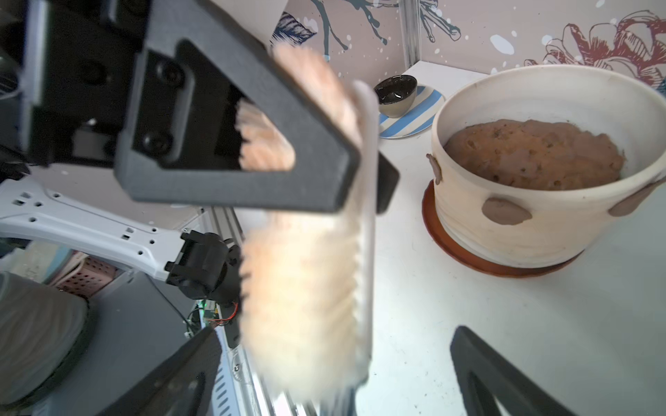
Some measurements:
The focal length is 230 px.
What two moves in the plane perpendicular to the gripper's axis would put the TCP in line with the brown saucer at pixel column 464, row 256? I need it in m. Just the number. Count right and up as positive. (0.19, -0.12)
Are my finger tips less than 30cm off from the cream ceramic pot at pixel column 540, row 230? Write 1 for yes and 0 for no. 1
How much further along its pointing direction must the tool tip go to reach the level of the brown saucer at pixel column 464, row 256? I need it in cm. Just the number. 21
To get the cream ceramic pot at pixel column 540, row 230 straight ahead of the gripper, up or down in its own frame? down
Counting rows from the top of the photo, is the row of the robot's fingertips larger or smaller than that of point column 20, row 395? smaller
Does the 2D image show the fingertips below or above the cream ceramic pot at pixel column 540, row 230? below
